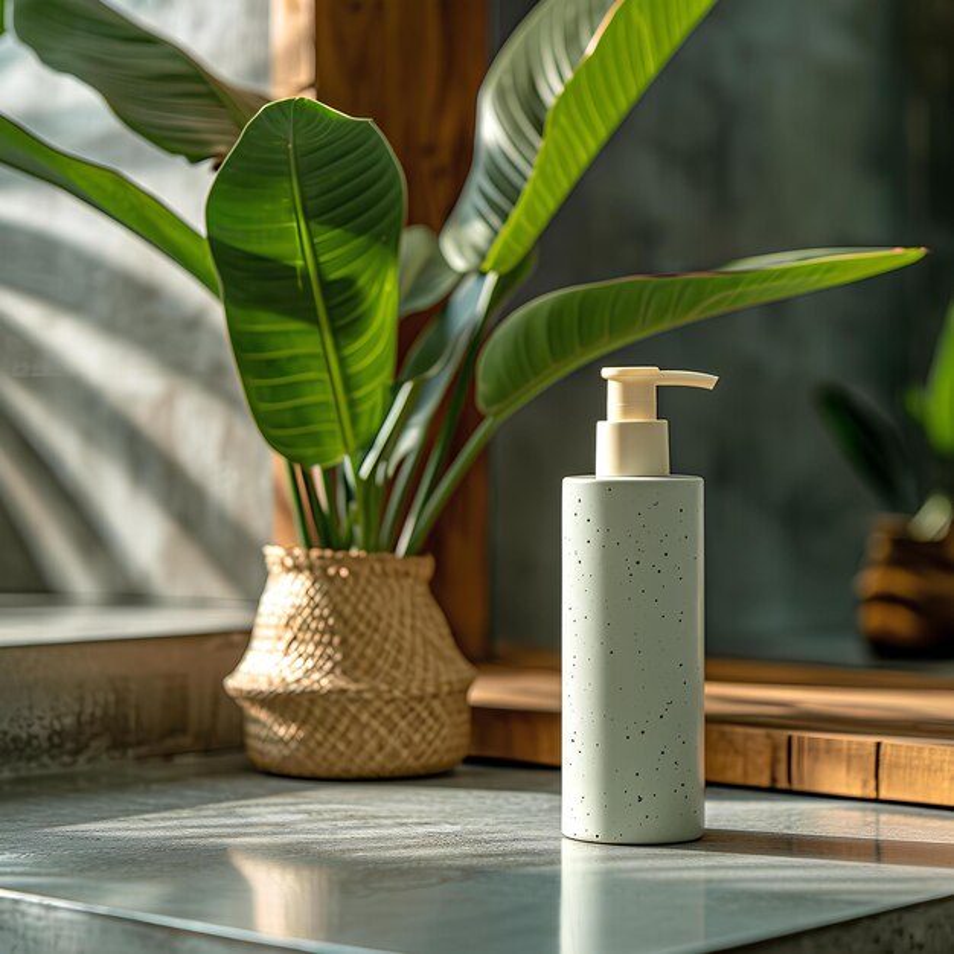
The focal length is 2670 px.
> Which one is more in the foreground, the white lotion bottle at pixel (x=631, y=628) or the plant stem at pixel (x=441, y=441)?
white lotion bottle
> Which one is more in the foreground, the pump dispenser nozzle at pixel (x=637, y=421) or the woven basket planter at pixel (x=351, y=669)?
pump dispenser nozzle
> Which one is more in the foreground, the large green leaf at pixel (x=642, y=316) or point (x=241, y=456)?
large green leaf at pixel (x=642, y=316)
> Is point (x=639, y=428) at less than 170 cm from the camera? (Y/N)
Y
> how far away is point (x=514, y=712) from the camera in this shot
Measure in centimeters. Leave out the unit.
139.5
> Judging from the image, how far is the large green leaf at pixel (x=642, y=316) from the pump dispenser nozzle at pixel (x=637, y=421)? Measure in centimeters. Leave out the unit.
12.4
